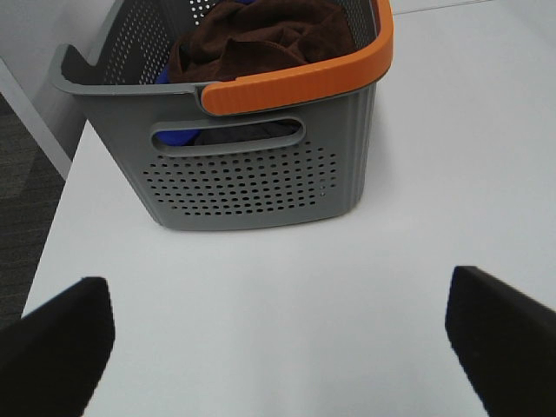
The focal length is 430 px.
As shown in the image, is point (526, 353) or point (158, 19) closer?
point (526, 353)

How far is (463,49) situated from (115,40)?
46.5 centimetres

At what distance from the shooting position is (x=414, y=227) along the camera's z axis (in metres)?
0.427

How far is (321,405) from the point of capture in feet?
1.085

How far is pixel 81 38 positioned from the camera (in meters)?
0.668

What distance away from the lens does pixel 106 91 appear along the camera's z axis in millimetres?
301

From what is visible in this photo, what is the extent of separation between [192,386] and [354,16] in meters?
0.412

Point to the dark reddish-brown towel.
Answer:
(261,39)

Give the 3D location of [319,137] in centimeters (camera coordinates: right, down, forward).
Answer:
(3.5, -4.2, 34.5)

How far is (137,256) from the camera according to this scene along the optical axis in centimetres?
44.3

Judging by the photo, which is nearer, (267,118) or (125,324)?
(267,118)

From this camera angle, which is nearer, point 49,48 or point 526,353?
point 526,353

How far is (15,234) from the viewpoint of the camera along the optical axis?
1.427 metres

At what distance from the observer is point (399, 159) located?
49.0 centimetres

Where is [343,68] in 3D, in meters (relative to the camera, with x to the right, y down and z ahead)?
(0.046, -0.082, 0.291)

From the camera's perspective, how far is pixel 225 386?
0.349 metres

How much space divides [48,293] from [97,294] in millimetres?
371

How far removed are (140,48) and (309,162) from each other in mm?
280
